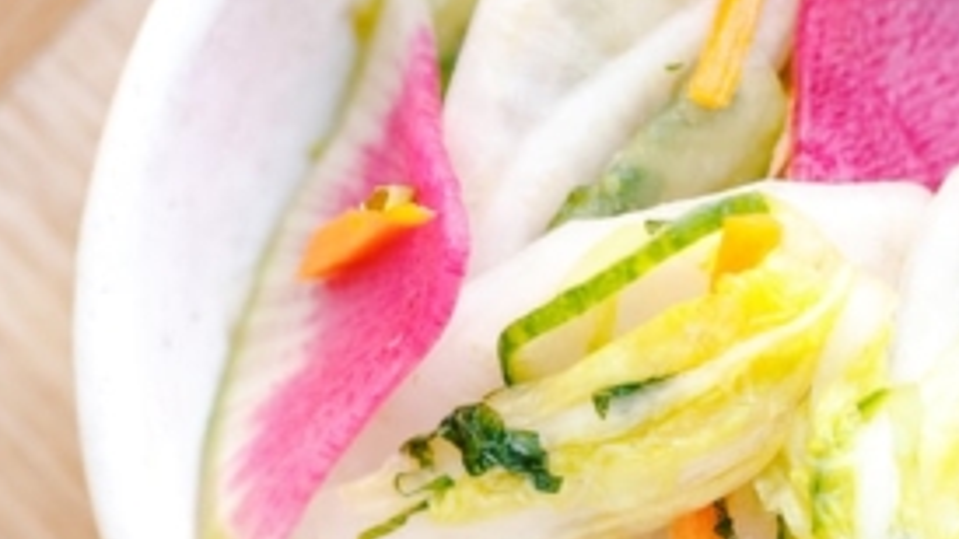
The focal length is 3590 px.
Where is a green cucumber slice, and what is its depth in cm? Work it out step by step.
Location: (621, 274)
Endpoints: (498, 351), (757, 190)
Size in pixels = sqrt((757 - 498)^2 + (351 - 190)^2) = 305 px
Physical size: about 2.5 cm
Depth = focal length * physical size / size in pixels = 3590 * 2.5 / 305 = 29.4 cm
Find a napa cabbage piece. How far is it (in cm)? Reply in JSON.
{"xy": [596, 439], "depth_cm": 29.4}
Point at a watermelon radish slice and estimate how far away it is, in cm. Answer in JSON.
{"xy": [337, 316], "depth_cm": 31.3}
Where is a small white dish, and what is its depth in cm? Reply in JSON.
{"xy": [278, 99], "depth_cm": 32.1}
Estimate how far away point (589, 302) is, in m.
0.295
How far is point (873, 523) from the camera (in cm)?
28.8
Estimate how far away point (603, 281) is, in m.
0.295
